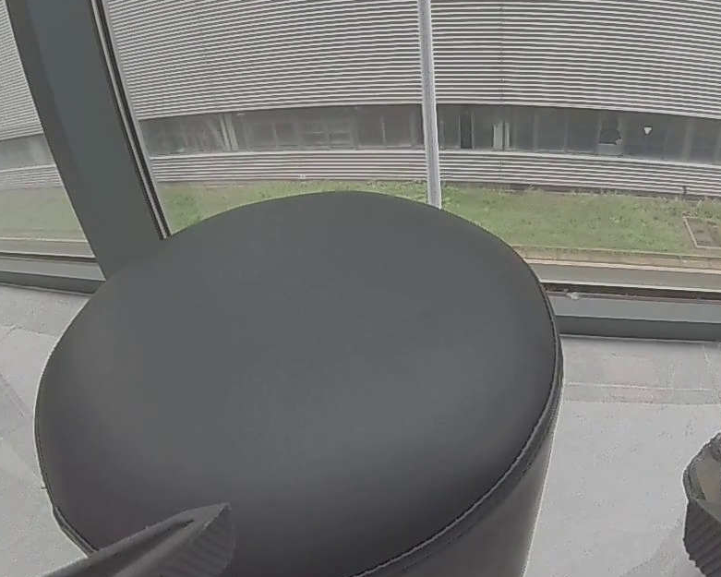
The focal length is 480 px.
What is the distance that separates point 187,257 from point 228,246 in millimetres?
28

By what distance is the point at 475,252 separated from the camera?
269 mm

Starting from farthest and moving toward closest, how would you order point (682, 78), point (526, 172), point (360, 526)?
point (526, 172)
point (682, 78)
point (360, 526)

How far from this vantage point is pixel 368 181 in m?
0.885

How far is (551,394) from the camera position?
0.679 ft

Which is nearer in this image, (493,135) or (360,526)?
(360,526)

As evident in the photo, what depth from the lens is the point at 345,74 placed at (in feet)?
2.499

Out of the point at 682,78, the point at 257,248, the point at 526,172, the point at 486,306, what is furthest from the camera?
the point at 526,172

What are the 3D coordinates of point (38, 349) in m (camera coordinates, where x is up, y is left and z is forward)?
(-0.145, 0.768, 1.053)

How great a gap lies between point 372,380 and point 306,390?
0.029m

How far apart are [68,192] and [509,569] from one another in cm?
99.3

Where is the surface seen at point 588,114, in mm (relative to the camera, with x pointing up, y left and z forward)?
(281, -357, 677)

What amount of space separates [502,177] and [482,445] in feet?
2.243

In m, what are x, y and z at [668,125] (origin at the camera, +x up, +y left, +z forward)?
(0.265, -0.487, 0.640)

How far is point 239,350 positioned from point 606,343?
76.8 cm

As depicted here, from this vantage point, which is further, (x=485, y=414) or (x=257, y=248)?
(x=257, y=248)

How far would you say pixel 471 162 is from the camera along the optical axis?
31.06 inches

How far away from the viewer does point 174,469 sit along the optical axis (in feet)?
0.627

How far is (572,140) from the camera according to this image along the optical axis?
0.710 m

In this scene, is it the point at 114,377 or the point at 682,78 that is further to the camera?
the point at 682,78

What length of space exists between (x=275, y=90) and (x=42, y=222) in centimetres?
85.9

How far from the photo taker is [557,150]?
0.728 metres

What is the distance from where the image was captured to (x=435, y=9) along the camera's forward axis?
657 mm
